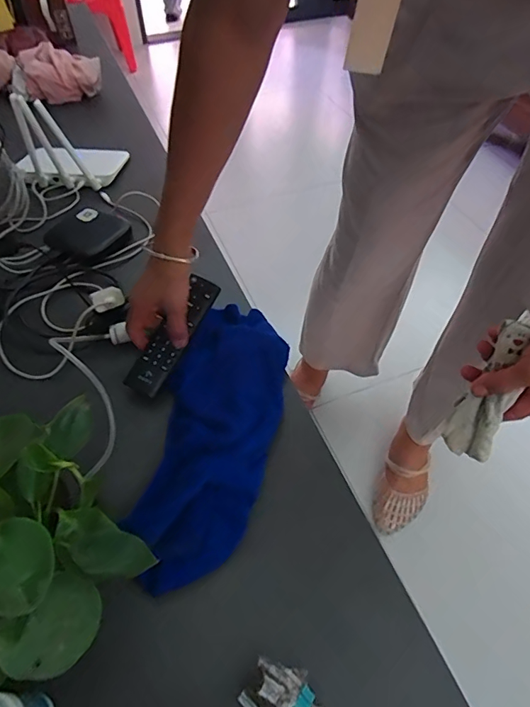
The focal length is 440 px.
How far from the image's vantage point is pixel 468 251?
1.147 m

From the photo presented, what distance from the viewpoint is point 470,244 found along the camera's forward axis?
1.142 m

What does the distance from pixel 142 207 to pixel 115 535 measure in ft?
1.801

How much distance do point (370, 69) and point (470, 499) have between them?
1.416 meters

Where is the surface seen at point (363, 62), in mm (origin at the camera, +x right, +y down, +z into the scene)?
(65, -193, 279)

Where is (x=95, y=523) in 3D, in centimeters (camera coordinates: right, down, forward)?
(-12.9, 12.7, 34.7)

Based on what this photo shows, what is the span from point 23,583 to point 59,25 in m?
1.594

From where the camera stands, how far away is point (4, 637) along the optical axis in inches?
12.10

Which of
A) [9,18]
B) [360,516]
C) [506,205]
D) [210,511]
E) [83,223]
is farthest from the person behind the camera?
[9,18]

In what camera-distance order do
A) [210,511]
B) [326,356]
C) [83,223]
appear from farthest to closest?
[326,356], [83,223], [210,511]

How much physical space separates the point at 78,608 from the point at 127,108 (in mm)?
1086

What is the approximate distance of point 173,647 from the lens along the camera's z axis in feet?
1.418

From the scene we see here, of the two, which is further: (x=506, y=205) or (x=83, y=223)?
(x=83, y=223)

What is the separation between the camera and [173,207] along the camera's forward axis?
44.9 centimetres

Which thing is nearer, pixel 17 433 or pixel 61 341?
pixel 17 433

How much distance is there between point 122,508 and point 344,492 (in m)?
0.234

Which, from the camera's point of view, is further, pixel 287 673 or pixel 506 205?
pixel 506 205

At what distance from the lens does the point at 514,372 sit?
0.402 m

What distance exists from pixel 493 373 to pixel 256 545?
0.964 feet

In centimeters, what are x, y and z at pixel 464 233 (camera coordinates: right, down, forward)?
(51.4, -31.4, 113.7)

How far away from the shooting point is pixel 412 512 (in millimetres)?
888

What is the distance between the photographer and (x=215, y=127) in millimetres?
406

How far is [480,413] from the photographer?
44.7 centimetres
